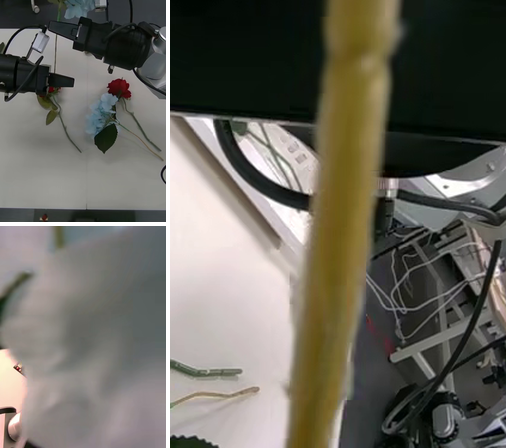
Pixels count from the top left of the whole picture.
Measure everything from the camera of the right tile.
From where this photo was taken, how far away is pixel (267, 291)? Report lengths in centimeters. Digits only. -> 62.0
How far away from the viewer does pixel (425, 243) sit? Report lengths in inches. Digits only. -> 183.6
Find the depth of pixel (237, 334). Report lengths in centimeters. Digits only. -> 51.9
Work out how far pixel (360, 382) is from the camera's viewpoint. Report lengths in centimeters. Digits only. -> 245.1
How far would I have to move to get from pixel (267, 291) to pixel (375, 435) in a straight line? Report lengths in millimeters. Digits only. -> 1969
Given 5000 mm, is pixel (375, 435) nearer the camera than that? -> Yep
